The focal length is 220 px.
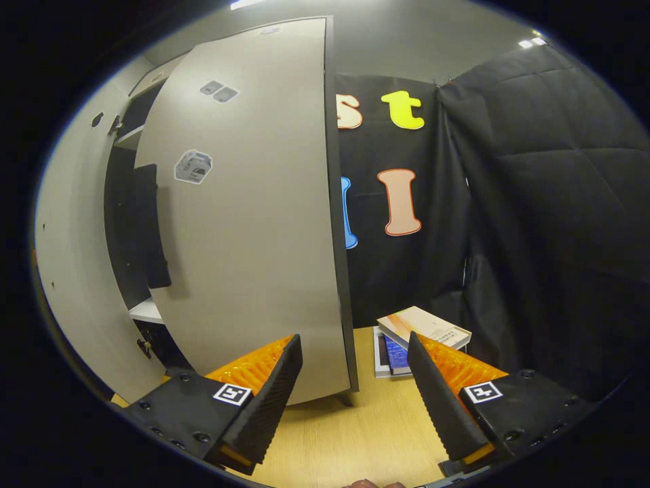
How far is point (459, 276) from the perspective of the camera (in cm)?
78.8

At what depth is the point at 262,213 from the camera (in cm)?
22.5

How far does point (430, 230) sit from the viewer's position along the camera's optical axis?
0.812 m

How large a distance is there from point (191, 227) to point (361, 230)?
0.633m

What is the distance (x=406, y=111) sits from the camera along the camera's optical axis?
0.758 m

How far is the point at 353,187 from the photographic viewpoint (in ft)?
2.460

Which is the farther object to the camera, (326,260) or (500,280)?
(500,280)

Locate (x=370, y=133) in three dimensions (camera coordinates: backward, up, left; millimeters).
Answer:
(-747, 507, -168)

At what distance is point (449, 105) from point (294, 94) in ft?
3.110

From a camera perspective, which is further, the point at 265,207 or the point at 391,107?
the point at 391,107

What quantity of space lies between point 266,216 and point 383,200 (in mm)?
630

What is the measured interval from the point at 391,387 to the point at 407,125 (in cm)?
108.5

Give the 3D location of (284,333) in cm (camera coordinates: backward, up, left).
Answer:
(-25.1, -12.7, 5.4)

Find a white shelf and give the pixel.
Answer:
[146,311]

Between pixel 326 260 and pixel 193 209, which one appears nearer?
pixel 193 209

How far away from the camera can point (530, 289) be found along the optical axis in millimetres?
450

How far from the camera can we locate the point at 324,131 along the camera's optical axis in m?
0.237

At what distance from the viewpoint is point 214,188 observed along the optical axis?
0.657ft
